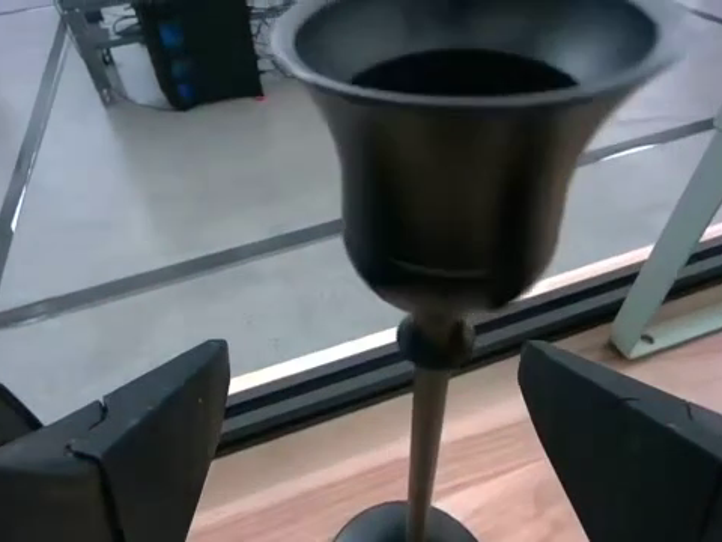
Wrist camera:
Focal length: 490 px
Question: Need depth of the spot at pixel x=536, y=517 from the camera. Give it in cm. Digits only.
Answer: 20.2

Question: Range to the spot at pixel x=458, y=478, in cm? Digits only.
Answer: 21.5

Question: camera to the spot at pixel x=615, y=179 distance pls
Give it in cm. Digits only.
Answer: 181.3

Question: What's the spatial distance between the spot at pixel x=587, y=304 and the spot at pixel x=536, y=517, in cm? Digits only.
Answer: 10.9

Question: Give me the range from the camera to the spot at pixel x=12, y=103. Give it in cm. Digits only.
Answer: 251.4

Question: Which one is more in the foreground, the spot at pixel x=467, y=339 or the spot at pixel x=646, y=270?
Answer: spot at pixel x=467, y=339

